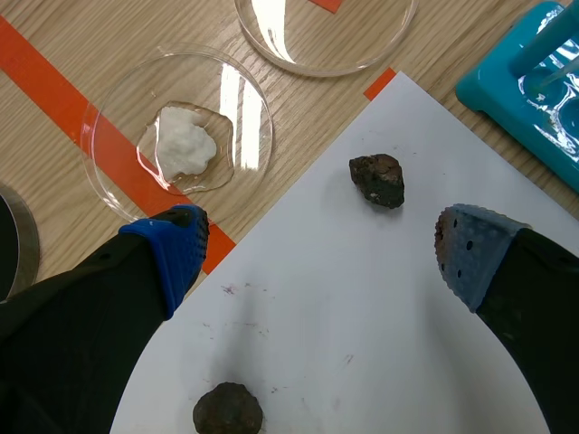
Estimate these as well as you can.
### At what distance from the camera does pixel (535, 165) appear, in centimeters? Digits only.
16.6

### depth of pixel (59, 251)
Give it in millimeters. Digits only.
172

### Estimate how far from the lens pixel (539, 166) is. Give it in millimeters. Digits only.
165

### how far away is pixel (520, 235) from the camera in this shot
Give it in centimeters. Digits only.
8.5

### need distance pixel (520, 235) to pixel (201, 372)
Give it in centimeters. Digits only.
14.1

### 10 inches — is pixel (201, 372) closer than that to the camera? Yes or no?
yes

